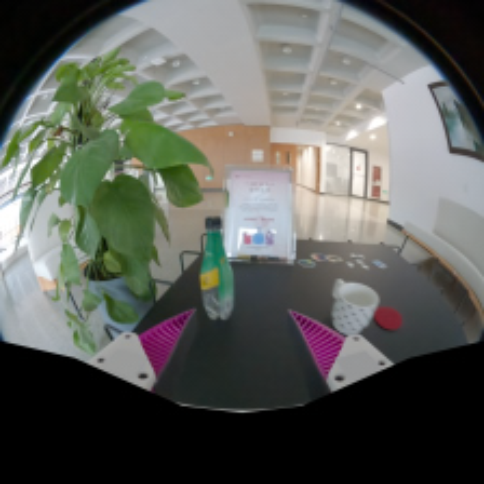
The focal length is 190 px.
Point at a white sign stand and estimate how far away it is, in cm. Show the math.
Location: (260, 212)
Edges: (259, 169), (259, 256)
Size in the image = 256 - 169 = 87 px
True size ≈ 30.0 cm
Depth = focal length × true size / size in the image = 190 × 30.0 / 87 = 65.5 cm
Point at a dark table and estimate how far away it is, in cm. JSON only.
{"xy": [260, 357], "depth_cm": 27.7}
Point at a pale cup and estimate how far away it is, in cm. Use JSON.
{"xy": [355, 307], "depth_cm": 27.9}
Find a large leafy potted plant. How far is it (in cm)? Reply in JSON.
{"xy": [98, 184], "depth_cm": 23.1}
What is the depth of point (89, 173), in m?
0.22
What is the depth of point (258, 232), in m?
0.63
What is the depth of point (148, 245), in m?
0.46
